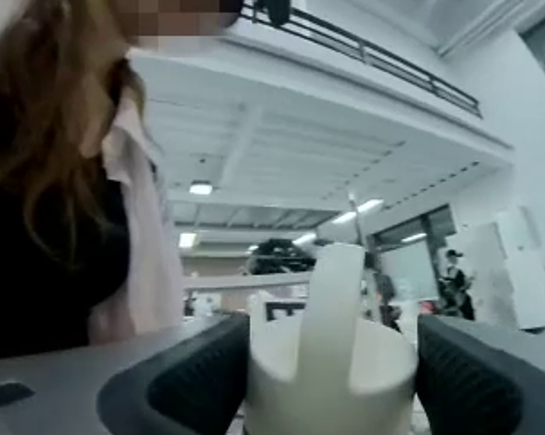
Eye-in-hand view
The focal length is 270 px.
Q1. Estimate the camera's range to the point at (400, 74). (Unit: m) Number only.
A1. 2.8

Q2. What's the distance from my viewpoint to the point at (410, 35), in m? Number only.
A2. 3.6

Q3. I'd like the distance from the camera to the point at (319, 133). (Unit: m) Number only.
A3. 2.7

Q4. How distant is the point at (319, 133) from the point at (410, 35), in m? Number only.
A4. 3.0

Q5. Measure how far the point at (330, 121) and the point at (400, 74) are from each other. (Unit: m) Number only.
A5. 1.4

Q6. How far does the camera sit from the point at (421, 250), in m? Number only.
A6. 4.6

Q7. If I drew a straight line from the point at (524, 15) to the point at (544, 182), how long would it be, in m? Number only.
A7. 2.8

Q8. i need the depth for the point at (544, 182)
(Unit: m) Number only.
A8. 2.5

